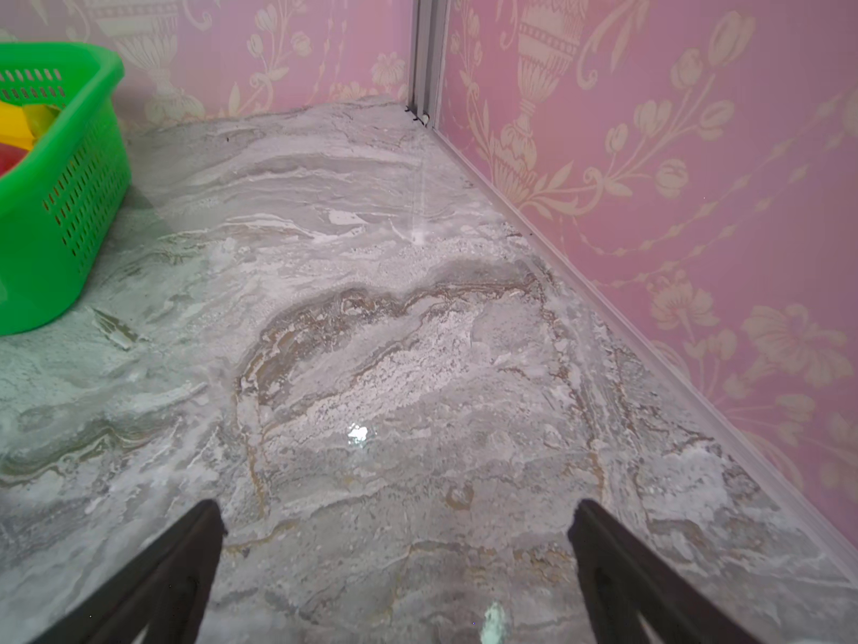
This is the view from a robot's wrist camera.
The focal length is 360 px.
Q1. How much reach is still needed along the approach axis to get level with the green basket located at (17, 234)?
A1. I'd say 0.132 m.

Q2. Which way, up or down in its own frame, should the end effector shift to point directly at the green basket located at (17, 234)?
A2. It's up.

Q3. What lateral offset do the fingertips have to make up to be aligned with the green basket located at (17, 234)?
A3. It's 0.208 m to the left.

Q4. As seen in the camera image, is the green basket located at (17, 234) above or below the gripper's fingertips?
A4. The green basket located at (17, 234) appears above the gripper's fingertips in the camera image.

